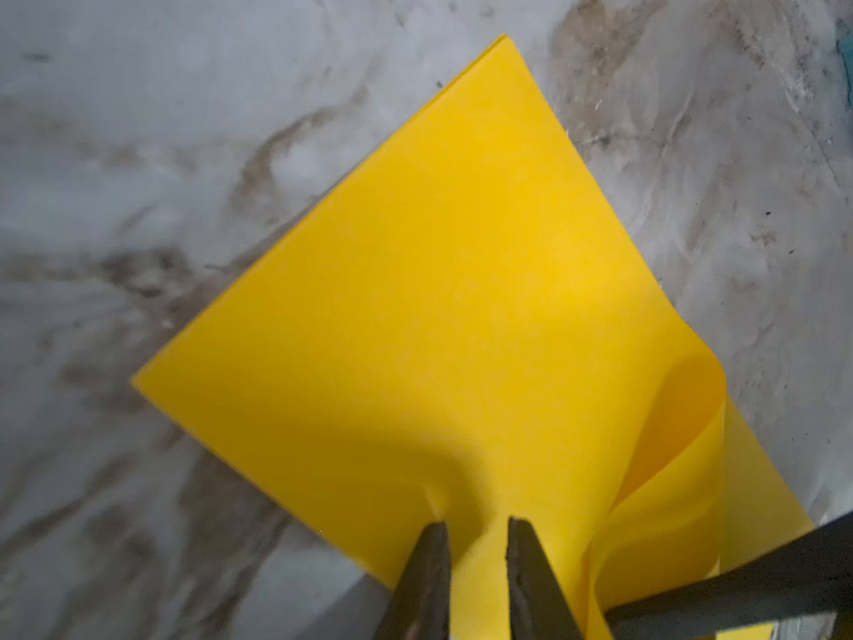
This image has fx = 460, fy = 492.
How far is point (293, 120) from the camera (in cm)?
8.4
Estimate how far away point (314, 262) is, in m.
0.085
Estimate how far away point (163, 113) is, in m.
0.074
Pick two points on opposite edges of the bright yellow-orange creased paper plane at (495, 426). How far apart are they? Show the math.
Physical span ≈ 9.9 cm
Opposite edges: (352, 557), (655, 281)
Span in pixels = √((655 − 352)² + (557 − 281)²) = 410 px
